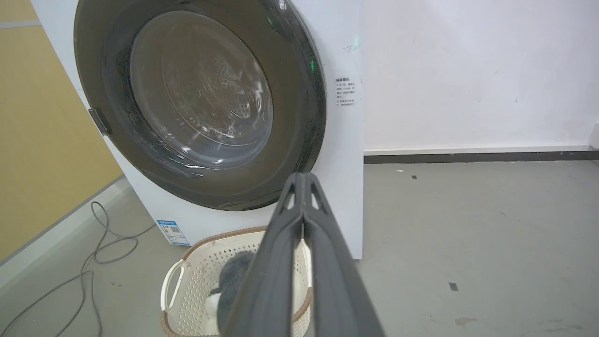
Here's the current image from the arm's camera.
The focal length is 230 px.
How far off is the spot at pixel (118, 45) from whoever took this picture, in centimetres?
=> 40.0 cm
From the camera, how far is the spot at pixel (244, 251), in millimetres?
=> 604 mm
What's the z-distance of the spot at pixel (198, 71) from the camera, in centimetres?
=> 45.9 cm
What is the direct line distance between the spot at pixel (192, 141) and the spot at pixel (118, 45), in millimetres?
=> 228 mm
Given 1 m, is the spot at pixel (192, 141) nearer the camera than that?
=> yes
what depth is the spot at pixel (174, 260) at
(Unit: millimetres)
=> 732 mm
